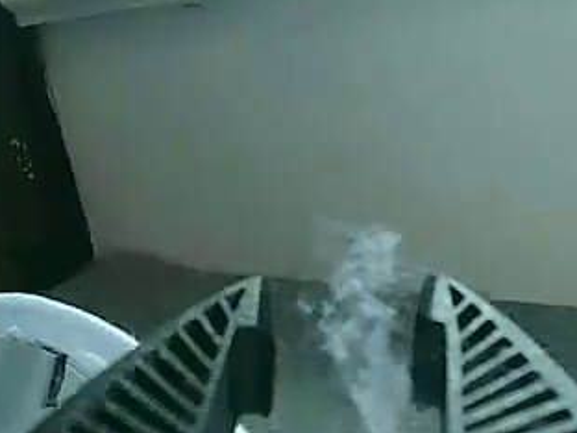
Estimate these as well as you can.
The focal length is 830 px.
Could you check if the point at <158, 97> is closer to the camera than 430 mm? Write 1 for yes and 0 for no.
0

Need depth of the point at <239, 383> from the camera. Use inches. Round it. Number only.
5

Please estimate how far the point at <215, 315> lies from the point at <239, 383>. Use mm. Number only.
10

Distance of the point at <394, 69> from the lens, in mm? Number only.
547

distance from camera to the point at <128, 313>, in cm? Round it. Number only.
69

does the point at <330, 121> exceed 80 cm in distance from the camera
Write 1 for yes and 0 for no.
0

